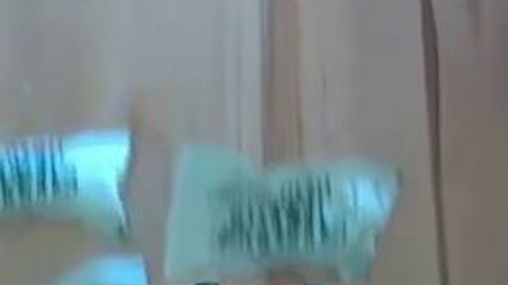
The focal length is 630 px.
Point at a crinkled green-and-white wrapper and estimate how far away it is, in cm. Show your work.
Position in the image: (297, 216)
Opposite edges: (172, 212), (391, 214)
Size in pixels = √((391 − 172)² + (214 − 212)²) = 219 px
True size ≈ 5.6 cm
Distance from the camera = focal length × true size ÷ size in pixels = 630 × 5.6 ÷ 219 = 16.1 cm
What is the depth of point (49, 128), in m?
0.175
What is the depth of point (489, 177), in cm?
16.0
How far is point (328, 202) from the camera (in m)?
0.158
